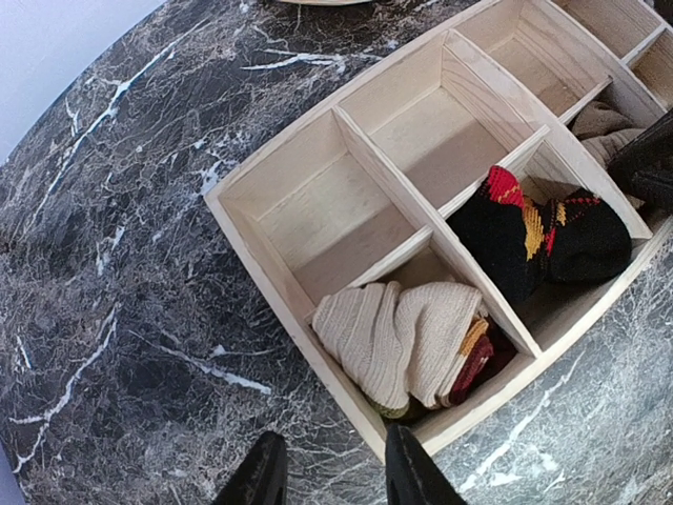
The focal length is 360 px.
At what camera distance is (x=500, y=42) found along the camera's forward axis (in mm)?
199

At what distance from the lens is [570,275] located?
14.2 centimetres

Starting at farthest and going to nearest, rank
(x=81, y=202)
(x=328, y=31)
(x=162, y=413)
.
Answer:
1. (x=81, y=202)
2. (x=328, y=31)
3. (x=162, y=413)

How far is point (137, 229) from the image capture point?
24.3cm

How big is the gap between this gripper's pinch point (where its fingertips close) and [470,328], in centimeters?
8.0

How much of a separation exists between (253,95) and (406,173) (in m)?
0.125

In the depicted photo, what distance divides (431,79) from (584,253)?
0.435 feet

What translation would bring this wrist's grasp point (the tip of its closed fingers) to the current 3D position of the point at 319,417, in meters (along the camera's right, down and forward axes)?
(-0.007, 0.040, 0.101)

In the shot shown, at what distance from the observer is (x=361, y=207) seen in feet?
0.676

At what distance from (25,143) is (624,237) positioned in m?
0.542

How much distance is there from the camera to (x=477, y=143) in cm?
19.7

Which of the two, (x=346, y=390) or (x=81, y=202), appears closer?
(x=346, y=390)

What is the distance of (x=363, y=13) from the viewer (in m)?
0.234

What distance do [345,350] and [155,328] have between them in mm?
155

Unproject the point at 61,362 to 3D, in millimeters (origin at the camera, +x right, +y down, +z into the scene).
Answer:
(-230, 94, 244)

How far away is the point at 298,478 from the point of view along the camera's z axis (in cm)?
18.9

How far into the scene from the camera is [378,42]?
0.227 meters

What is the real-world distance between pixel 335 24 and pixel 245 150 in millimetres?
122

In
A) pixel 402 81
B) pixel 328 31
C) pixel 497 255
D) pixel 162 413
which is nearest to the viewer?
pixel 497 255

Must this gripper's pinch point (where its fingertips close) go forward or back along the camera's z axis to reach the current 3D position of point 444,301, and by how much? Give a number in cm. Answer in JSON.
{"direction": "forward", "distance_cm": 5.3}

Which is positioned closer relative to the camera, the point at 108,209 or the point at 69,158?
the point at 108,209

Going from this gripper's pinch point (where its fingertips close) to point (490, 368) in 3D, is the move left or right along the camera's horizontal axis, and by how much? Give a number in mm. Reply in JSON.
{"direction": "right", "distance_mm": 73}

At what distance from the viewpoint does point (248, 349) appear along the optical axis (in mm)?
210

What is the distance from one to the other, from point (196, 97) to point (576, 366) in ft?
1.055

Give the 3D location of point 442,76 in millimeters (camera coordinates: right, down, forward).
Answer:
(71, -110, 197)

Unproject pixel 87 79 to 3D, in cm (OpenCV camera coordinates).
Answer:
(-25.8, -18.8, 29.8)

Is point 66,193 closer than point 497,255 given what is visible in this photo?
No
